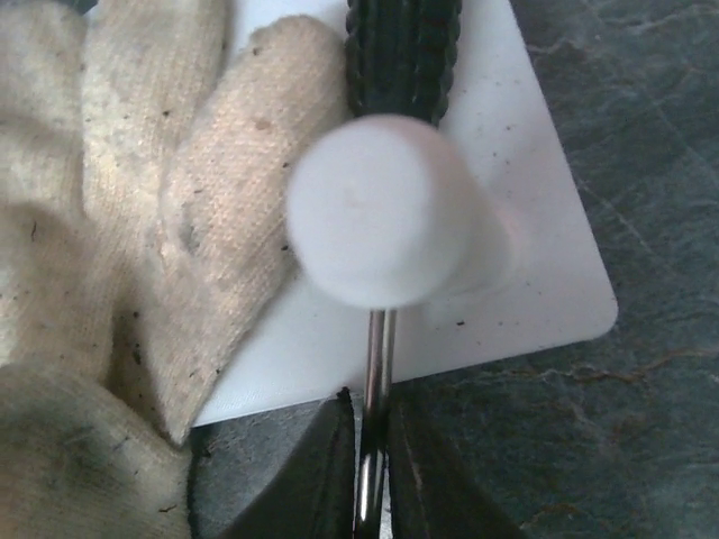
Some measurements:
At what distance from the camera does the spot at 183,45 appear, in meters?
0.099 meters
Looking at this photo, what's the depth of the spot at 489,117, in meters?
0.083 meters
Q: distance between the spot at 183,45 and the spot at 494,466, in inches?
4.6 inches
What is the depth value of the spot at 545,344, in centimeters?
7.8 centimeters
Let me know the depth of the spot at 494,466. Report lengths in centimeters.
9.4 centimeters
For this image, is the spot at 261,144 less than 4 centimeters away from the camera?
nope
